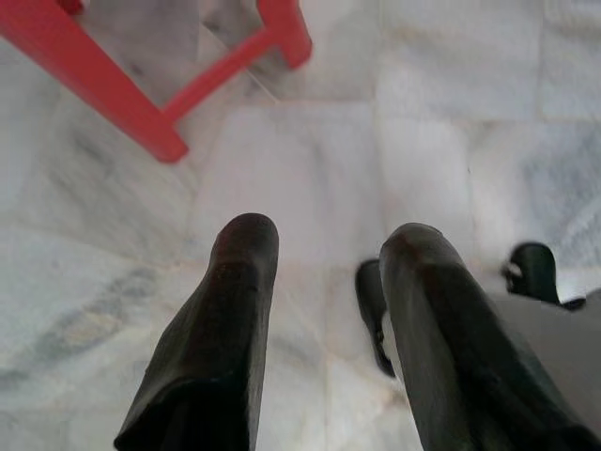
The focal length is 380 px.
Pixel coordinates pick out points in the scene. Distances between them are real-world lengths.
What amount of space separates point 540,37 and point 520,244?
0.372 m

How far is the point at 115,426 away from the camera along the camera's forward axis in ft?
2.244

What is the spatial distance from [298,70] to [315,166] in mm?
181

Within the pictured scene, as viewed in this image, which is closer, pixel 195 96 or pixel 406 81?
pixel 195 96

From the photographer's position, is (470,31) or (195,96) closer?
(195,96)

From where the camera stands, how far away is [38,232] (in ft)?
2.352

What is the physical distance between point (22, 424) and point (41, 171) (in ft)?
1.554

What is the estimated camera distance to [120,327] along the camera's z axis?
693mm

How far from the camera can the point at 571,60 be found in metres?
0.666

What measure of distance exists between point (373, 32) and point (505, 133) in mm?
300

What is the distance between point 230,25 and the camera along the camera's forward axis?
711 mm

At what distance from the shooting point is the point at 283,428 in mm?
659

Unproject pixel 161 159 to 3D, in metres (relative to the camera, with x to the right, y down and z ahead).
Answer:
(-0.262, -0.116, 0.687)

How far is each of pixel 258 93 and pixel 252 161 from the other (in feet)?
0.414

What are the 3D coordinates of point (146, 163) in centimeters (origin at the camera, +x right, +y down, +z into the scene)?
(-29.8, -11.1, 70.6)

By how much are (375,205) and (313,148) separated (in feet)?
0.493

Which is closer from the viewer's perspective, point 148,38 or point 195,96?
point 195,96

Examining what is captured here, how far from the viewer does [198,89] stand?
1.915ft

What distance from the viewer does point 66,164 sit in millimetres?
722

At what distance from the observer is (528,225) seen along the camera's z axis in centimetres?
65.4

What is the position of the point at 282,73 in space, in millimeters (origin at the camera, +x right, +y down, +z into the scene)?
(-43, -275, 696)
